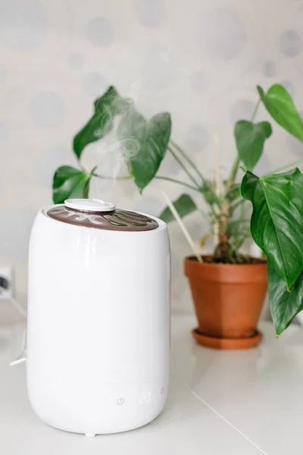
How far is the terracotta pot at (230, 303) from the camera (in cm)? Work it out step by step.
Opposite edges: (208, 256), (208, 347)
Actual span ≈ 15.4 cm
Span in the image = 347 - 256 = 91 px
Focal length ≈ 1030 px
Distance from the camera = focal length · actual span / span in the image = 1030 · 15.4 / 91 = 174.3 cm
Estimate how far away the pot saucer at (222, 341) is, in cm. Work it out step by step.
Opposite edges: (192, 336), (262, 338)
Actual span ≈ 11.8 cm
Span in the image = √((262 - 192)² + (338 - 336)²) = 70 px
Distance from the camera = focal length · actual span / span in the image = 1030 · 11.8 / 70 = 173.6 cm
